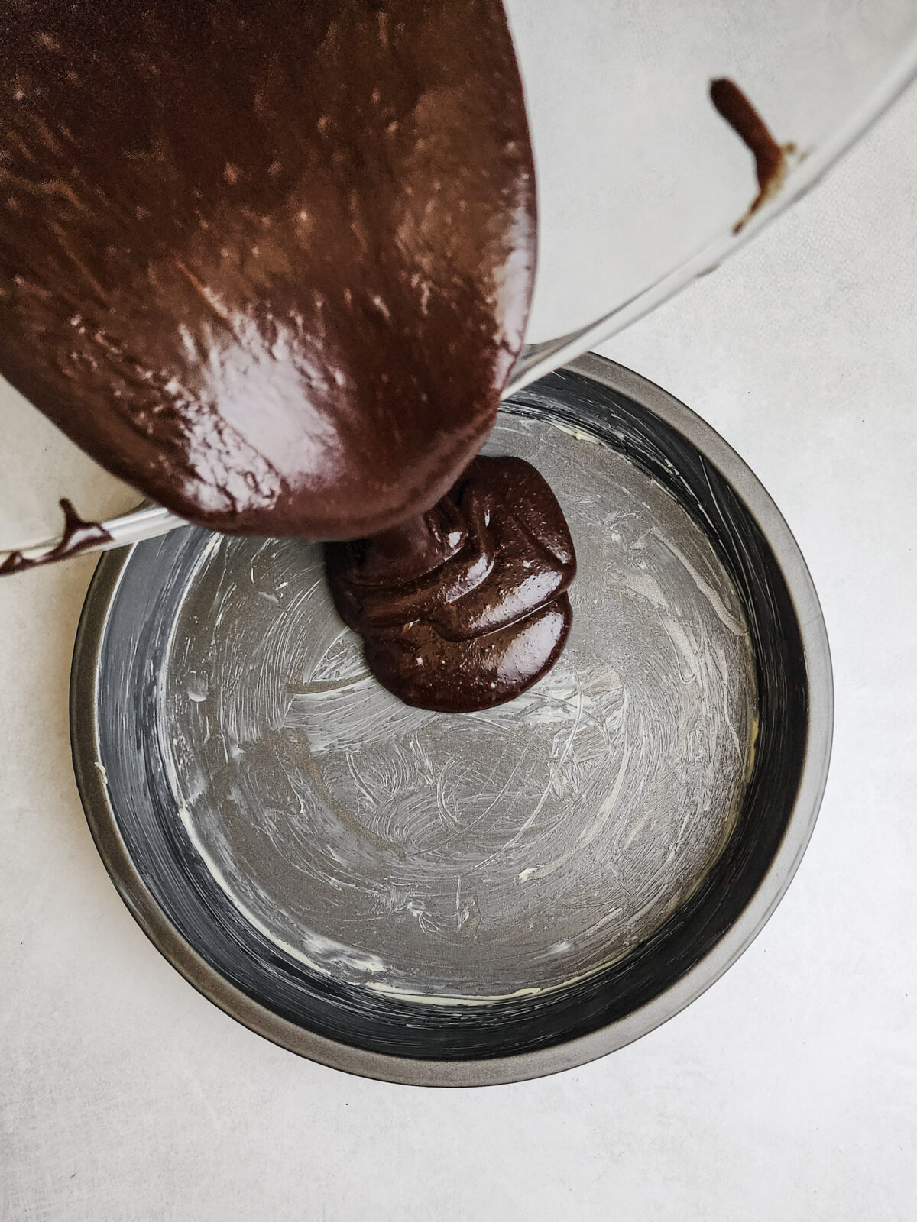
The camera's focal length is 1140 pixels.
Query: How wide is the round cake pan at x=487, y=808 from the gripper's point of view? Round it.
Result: 23 cm
